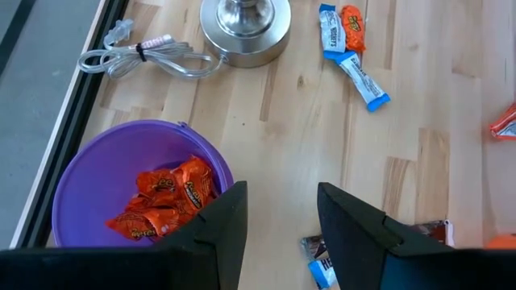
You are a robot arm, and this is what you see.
From the camera's view, relative to the purple cup, the orange wrapper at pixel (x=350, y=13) is on the right.
Sliding the orange wrapper over to the purple cup would move it in the image in this vertical direction: down.
